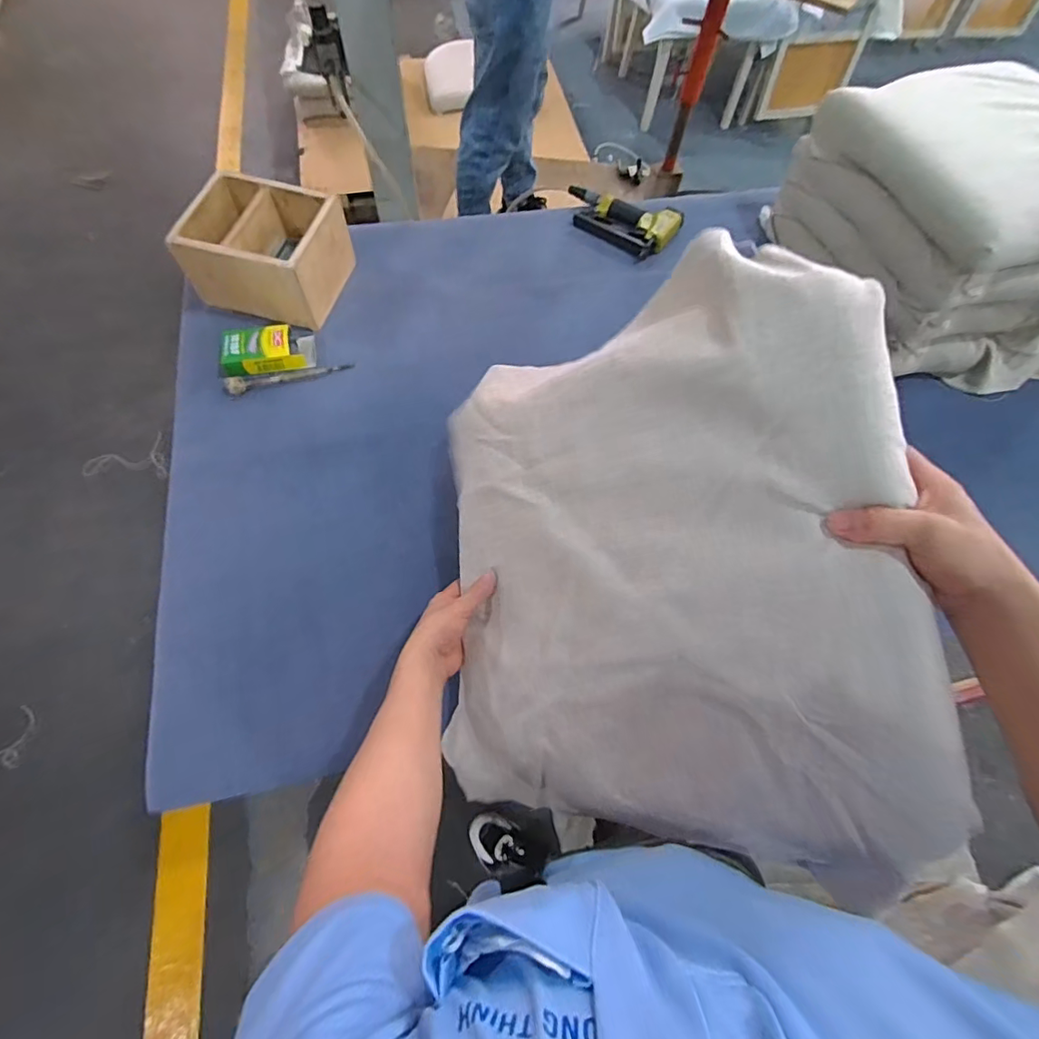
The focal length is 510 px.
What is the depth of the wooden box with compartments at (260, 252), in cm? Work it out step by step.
Opposite edges: (172, 228), (353, 270)
Actual span across the line of sight ≈ 32.4 cm
Span in pixels = √((353 - 172)² + (270 - 228)²) = 186 px
Depth = focal length · actual span / span in pixels = 510 · 32.4 / 186 = 88.8 cm
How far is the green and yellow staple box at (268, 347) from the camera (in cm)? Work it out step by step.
Opposite edges: (220, 353), (315, 346)
Actual span across the line of sight ≈ 16.3 cm
Span in pixels = √((315 - 220)² + (353 - 346)²) = 95 px
Depth = focal length · actual span / span in pixels = 510 · 16.3 / 95 = 87.5 cm
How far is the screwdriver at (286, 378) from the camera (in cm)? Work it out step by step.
Opposite edges: (222, 385), (352, 368)
Actual span across the line of sight ≈ 22.5 cm
Span in pixels = √((352 - 222)² + (385 - 368)²) = 131 px
Depth = focal length · actual span / span in pixels = 510 · 22.5 / 131 = 87.6 cm
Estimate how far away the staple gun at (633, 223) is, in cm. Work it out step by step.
Opposite edges: (568, 192), (684, 220)
Actual span across the line of sight ≈ 24.3 cm
Span in pixels = √((684 - 568)² + (220 - 192)²) = 119 px
Depth = focal length · actual span / span in pixels = 510 · 24.3 / 119 = 104.1 cm
